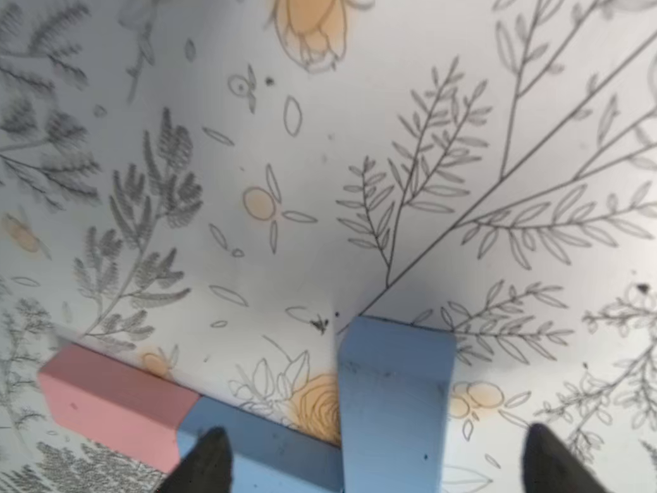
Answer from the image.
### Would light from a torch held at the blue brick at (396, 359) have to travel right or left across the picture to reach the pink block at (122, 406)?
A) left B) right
A) left

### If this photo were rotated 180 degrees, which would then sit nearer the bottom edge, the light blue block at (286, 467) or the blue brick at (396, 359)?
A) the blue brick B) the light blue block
A) the blue brick

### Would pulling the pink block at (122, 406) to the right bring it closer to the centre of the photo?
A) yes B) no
A) yes

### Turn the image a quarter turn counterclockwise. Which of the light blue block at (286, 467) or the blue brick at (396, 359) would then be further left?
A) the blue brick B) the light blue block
A) the blue brick

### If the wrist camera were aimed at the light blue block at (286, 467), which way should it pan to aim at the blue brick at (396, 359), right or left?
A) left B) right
B) right

